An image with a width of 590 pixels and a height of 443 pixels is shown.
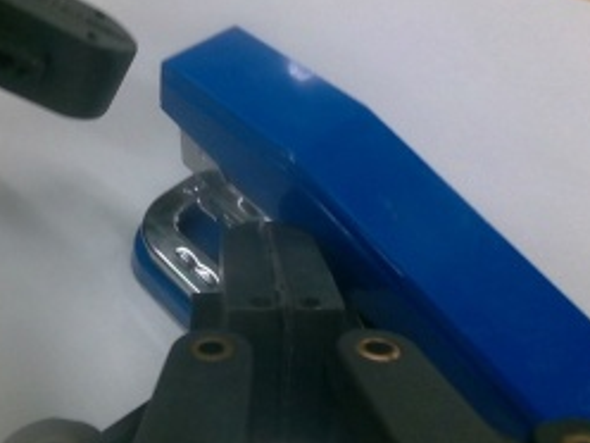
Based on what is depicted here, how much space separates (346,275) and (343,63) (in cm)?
14.5

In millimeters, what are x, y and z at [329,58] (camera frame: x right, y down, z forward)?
(13, -67, 218)

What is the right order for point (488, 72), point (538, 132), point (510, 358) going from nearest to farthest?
point (510, 358) → point (538, 132) → point (488, 72)

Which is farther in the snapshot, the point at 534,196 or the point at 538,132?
the point at 538,132

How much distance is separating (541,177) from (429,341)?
0.351 ft

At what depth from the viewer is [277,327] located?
70 mm

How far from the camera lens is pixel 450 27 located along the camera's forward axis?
0.236m

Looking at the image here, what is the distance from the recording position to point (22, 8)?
0.347 ft

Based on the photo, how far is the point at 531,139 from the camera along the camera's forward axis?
7.47 inches

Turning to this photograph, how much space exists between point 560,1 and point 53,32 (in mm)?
231

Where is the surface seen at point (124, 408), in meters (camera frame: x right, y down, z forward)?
(-0.040, 0.044, 0.116)

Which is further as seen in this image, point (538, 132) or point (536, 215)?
point (538, 132)

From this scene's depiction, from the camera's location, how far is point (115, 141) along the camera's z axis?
177mm

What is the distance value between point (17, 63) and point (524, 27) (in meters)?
0.210

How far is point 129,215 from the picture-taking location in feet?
0.509

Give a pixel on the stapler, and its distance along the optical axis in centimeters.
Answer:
(379, 186), 9.7 centimeters

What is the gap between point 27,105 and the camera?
0.188 meters

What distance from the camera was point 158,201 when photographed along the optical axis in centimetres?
13.8
